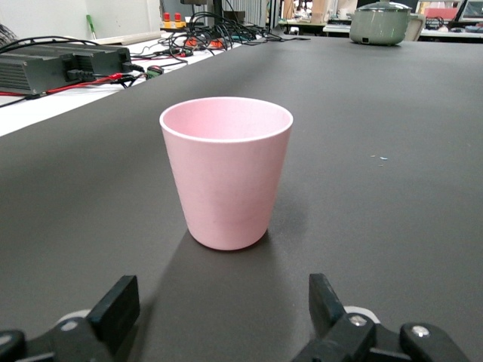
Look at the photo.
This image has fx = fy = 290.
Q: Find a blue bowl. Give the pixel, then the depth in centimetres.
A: no blue bowl in view
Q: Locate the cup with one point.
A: <227, 173>
